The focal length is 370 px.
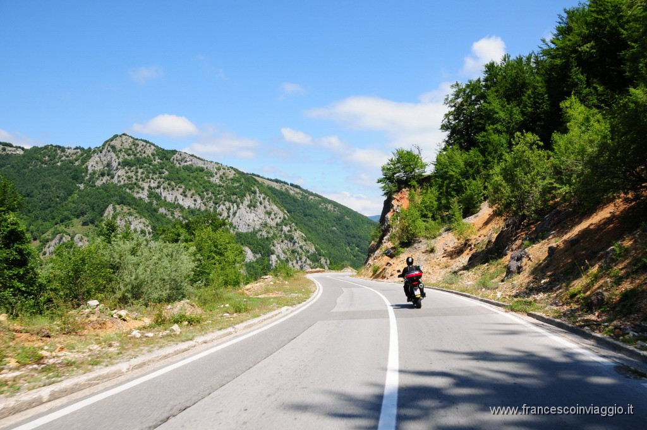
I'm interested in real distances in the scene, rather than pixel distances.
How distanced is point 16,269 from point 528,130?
41.5m

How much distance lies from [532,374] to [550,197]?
18.0m

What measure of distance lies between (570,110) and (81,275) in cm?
3024

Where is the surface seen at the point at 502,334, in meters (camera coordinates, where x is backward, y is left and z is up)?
(-7.86, -3.85, -2.57)

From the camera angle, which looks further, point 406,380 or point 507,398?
point 406,380

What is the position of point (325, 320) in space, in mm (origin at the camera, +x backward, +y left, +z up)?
(-11195, -48, -3238)

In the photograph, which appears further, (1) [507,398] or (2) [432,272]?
(2) [432,272]

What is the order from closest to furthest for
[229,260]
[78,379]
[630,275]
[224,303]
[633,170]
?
[78,379], [630,275], [633,170], [224,303], [229,260]

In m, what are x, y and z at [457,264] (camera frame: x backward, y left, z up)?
(-28.20, -10.35, -3.77)

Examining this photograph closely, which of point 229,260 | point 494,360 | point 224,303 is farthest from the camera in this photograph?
point 229,260

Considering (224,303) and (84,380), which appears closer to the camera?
(84,380)

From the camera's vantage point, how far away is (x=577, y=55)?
31844 millimetres

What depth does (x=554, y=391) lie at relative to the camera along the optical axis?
4359mm

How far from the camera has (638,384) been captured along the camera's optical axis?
14.8 ft

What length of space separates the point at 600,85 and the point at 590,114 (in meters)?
8.62

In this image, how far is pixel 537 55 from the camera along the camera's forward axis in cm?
4181

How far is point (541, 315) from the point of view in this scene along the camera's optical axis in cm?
956

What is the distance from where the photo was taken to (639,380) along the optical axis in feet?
15.3

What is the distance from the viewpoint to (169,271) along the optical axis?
15.5 m

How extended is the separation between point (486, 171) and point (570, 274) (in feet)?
87.5

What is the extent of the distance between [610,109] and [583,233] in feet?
15.7

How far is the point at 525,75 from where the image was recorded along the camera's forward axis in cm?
4100

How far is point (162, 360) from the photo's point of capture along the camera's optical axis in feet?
21.1
